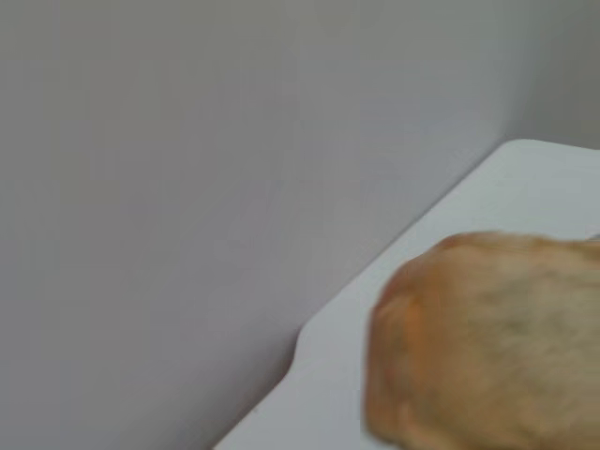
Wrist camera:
The picture puts the spot at (217, 421) at a depth of 0.40 meters.
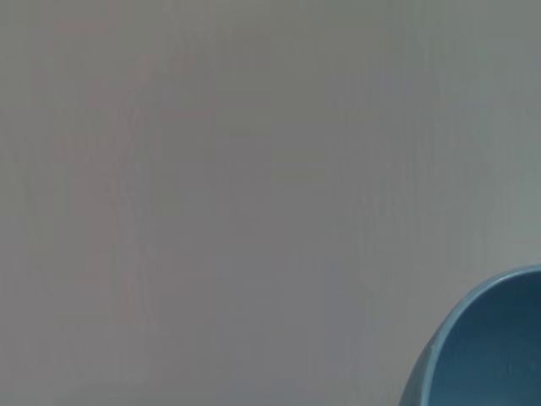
The picture puts the spot at (244, 39) at a depth of 0.24 meters.
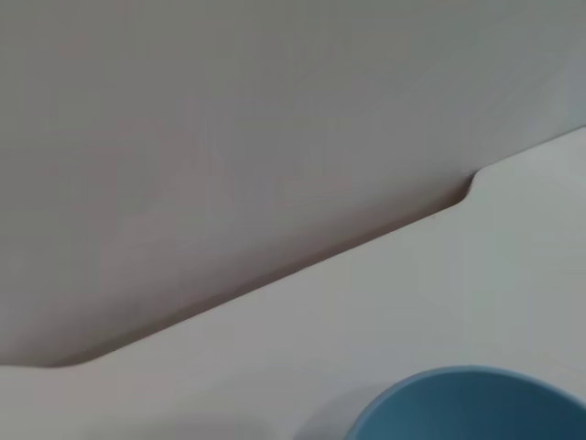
The picture puts the step at (471, 182) at a depth of 0.48 meters.
